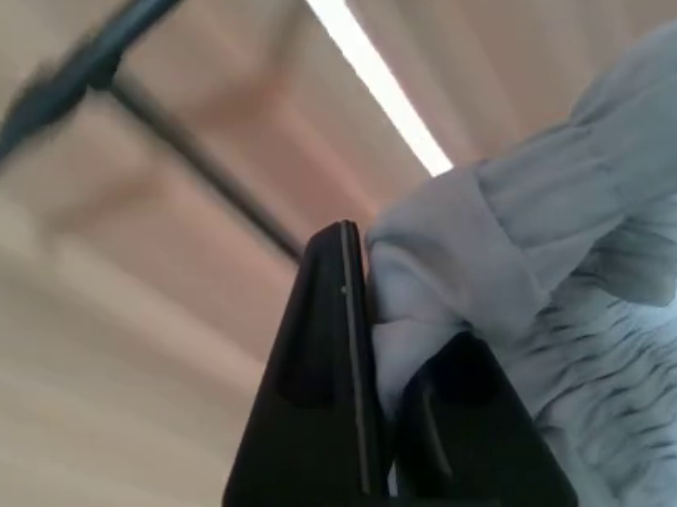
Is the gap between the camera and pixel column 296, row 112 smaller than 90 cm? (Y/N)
Y
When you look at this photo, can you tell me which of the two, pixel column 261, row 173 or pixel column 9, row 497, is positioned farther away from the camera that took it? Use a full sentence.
Comparing pixel column 261, row 173 with pixel column 9, row 497, the object at greater depth is pixel column 9, row 497.
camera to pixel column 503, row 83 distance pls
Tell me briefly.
Pixel column 503, row 83 sits 65.0 cm from the camera.
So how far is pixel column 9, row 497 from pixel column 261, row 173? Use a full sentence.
The 3D distance between pixel column 9, row 497 and pixel column 261, row 173 comes to 76.4 cm.
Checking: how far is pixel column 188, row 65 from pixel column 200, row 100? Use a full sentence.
Pixel column 188, row 65 and pixel column 200, row 100 sit about 3.7 cm from each other.
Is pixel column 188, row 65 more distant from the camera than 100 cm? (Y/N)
N
